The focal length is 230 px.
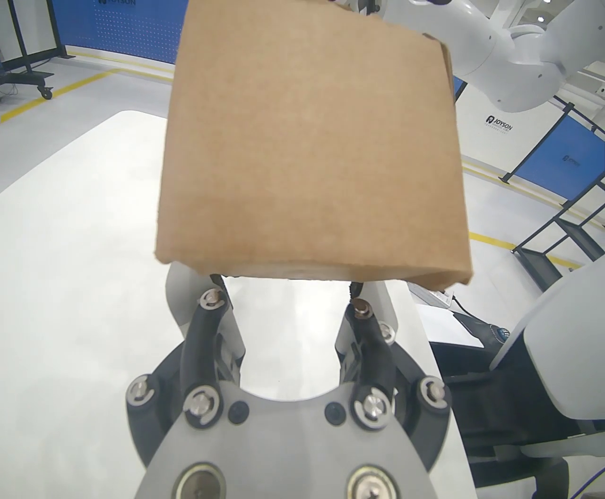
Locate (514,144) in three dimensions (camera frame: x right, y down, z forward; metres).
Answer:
(2.977, -1.437, 2.757)

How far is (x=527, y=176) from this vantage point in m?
2.996

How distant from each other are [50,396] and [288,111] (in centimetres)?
26.2

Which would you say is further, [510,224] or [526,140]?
[526,140]

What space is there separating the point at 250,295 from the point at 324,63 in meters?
0.242

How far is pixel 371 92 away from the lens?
6.4cm

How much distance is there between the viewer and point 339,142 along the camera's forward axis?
0.197ft

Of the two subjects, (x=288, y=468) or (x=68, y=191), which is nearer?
(x=288, y=468)

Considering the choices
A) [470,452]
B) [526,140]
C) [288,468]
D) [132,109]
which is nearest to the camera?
[288,468]

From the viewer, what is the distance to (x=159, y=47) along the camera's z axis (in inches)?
87.85

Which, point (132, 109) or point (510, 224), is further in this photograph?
point (510, 224)

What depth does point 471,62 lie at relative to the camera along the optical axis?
25.3 centimetres

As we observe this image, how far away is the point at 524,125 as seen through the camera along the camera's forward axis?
8.426 feet

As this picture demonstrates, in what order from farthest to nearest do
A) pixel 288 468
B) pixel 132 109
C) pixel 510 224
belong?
pixel 510 224 > pixel 132 109 > pixel 288 468

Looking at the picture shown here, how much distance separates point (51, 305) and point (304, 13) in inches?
11.75

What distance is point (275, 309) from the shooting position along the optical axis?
27.1 centimetres

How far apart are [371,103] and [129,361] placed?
25.4cm

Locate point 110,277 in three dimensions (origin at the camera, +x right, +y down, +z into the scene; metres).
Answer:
(-0.194, 0.025, 0.238)

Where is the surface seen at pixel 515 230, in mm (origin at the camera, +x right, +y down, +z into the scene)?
(2199, -222, 2070)

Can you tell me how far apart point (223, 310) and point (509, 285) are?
6.988 ft

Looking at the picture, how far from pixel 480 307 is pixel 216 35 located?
5.736 feet

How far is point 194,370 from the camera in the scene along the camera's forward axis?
6.7 centimetres

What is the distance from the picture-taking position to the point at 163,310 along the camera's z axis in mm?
233
